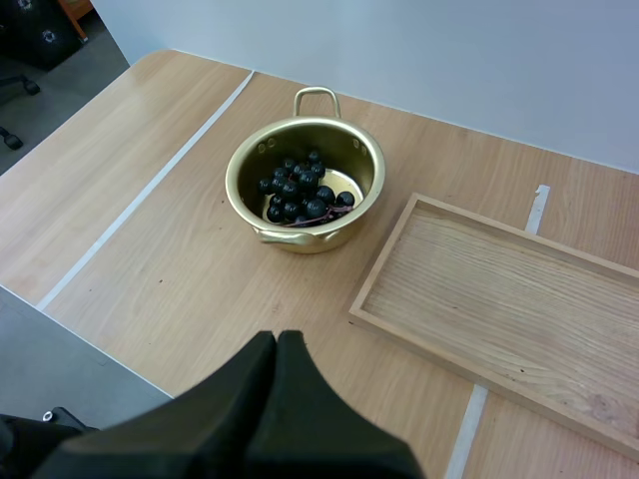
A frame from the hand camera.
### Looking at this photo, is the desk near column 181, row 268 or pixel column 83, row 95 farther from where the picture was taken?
pixel column 83, row 95

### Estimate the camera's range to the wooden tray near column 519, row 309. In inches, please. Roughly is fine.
14 in

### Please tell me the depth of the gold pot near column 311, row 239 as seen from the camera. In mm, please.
356 mm

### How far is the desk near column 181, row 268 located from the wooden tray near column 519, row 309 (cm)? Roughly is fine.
35 cm

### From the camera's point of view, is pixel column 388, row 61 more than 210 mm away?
yes

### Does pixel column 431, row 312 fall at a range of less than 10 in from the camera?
no

